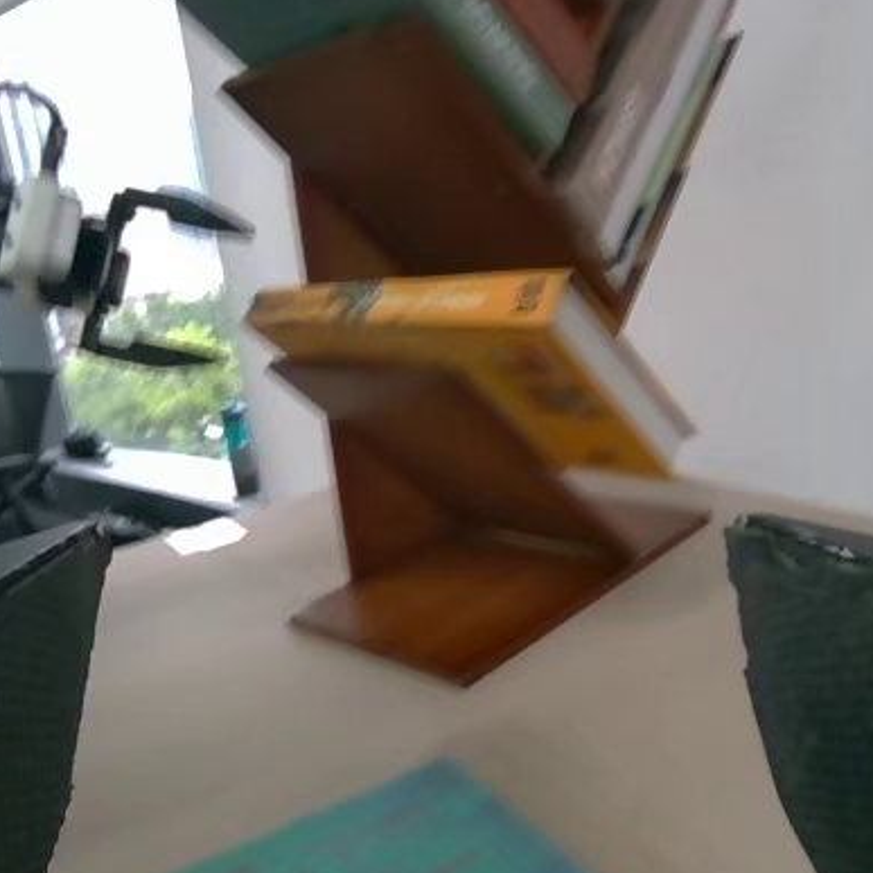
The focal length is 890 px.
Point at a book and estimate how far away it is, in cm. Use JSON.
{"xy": [515, 332], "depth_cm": 40.5}
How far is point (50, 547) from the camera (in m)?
0.09
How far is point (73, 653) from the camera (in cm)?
8.8
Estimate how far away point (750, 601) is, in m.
0.10
